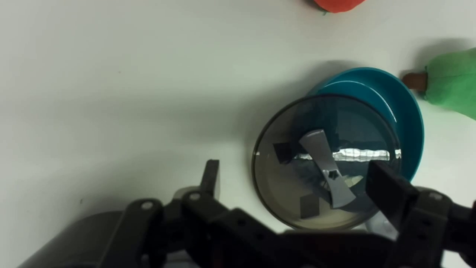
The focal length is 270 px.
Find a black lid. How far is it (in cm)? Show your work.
Position in the image: (328, 133)
Edge pixels: (252, 161), (400, 161)
Apparent size = 400 - 252 = 148 px
Physical size ≈ 11.0 cm
Depth = focal length * physical size / apparent size = 270 * 11.0 / 148 = 20.1 cm
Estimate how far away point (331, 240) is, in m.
0.093
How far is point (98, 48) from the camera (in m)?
0.187
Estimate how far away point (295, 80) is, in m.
0.223
